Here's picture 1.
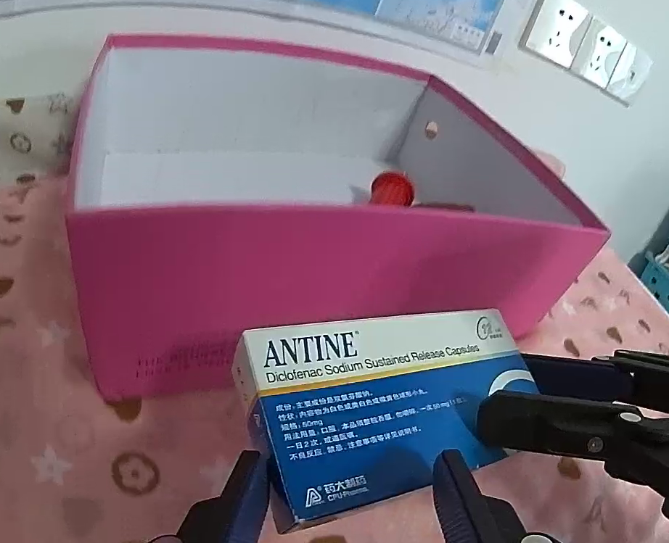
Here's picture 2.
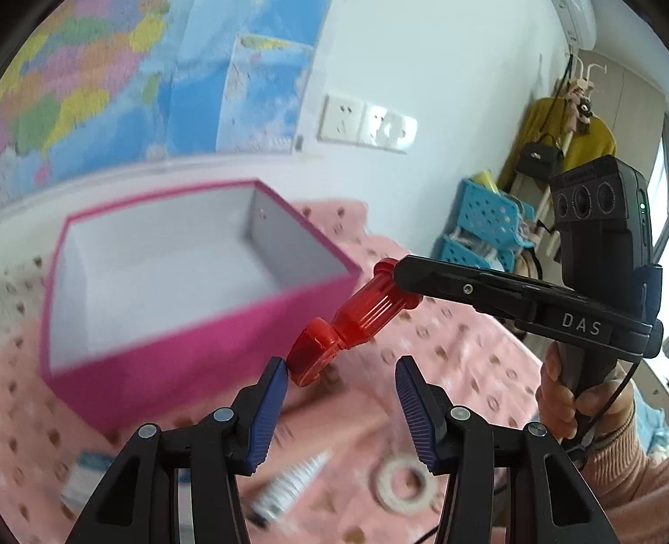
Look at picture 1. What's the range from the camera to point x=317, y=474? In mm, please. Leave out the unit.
108
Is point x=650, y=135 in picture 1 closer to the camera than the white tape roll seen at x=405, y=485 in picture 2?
nope
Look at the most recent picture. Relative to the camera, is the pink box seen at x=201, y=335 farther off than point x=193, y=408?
nope
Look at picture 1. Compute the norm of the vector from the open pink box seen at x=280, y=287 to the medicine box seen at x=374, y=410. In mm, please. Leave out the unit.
64
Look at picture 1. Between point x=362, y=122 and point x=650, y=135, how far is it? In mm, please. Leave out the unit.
502
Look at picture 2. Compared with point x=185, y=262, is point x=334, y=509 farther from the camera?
nope
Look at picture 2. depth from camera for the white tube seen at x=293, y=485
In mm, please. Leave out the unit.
151
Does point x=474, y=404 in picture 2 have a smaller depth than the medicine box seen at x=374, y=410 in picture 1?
nope
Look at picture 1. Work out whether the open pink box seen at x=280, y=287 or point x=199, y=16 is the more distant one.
point x=199, y=16
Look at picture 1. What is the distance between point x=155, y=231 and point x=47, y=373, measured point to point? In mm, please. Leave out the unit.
110
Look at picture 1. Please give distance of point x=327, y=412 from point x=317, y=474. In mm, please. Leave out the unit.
18
